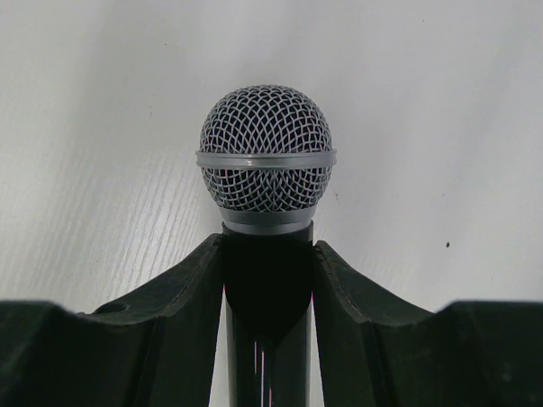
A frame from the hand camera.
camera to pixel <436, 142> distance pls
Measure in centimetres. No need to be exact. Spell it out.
twenty-five centimetres
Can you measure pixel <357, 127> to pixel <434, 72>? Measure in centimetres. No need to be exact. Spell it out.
seven centimetres
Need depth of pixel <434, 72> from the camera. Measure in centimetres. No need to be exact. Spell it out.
twenty-four centimetres
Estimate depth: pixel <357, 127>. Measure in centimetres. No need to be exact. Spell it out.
twenty-four centimetres
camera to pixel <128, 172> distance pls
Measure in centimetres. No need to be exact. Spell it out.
twenty-two centimetres
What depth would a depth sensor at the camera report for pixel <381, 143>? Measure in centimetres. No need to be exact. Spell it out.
twenty-four centimetres
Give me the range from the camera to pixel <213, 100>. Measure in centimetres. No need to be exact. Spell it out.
twenty-two centimetres
